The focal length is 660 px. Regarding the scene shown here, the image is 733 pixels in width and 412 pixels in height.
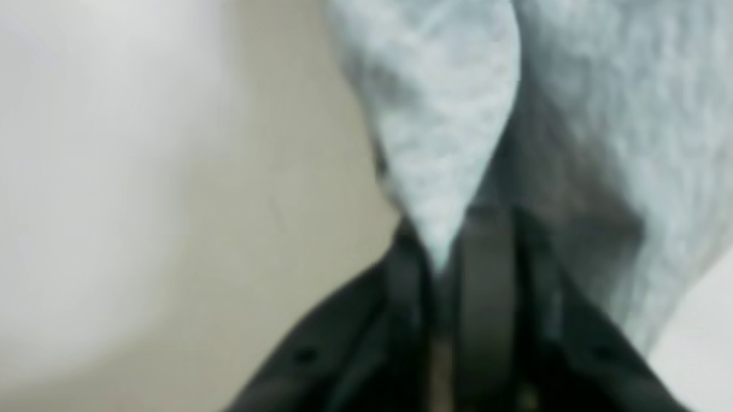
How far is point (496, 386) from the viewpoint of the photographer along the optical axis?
87 mm

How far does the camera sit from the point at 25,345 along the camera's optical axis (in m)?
0.260

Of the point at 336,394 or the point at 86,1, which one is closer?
the point at 336,394

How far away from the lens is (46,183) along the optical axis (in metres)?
0.248

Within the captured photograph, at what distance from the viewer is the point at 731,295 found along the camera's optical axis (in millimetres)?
169

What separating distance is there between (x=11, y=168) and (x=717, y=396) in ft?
0.809

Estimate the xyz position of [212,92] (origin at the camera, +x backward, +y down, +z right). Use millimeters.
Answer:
(-219, -34, -46)

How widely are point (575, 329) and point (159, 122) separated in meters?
0.175

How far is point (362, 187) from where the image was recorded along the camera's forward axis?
20.2cm

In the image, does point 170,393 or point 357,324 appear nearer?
point 357,324

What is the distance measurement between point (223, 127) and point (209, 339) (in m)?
0.071

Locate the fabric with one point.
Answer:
[561,30]

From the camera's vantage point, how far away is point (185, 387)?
0.236m

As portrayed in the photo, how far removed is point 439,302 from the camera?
0.307ft

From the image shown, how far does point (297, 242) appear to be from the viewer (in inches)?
8.41

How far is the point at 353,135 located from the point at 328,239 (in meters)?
0.033

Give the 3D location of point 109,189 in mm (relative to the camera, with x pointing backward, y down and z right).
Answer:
(-238, -4, -85)
